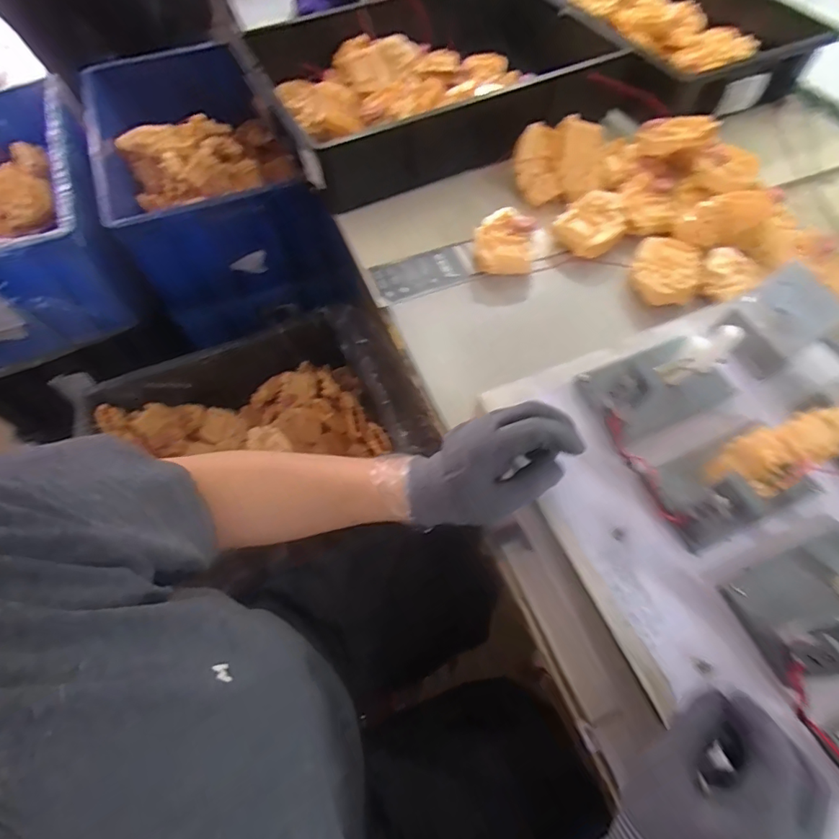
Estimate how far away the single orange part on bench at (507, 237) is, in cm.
59.6
